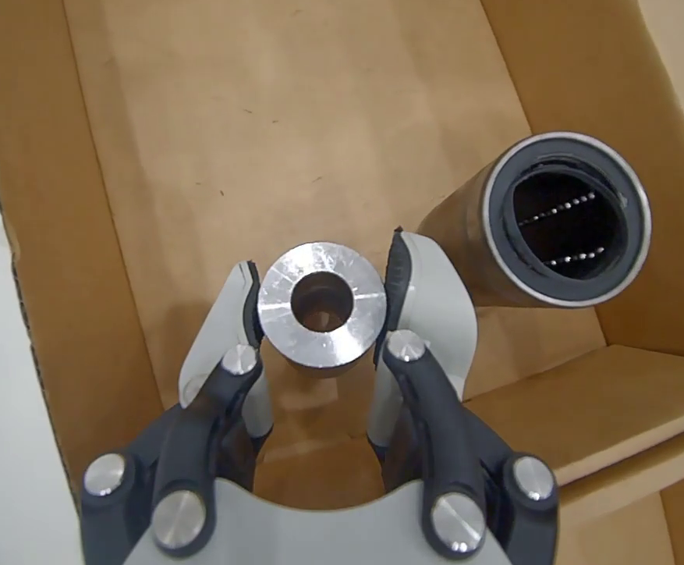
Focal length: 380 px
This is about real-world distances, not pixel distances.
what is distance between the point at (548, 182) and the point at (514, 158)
0.016 meters
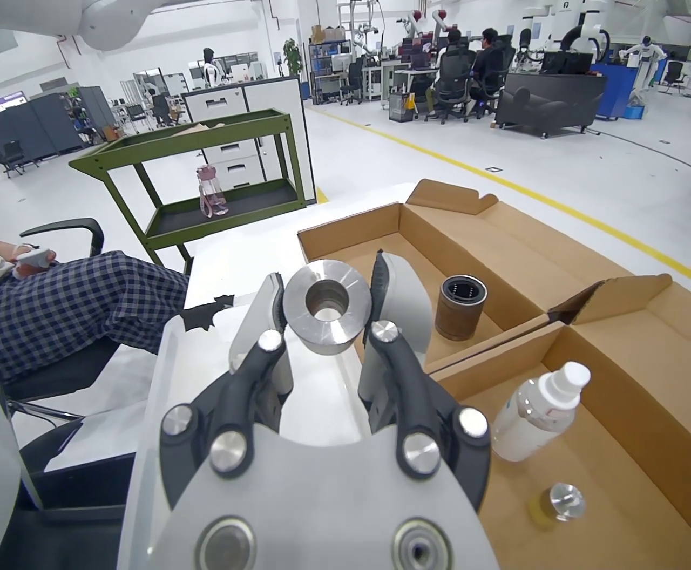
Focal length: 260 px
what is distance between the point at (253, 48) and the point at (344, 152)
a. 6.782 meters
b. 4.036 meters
b
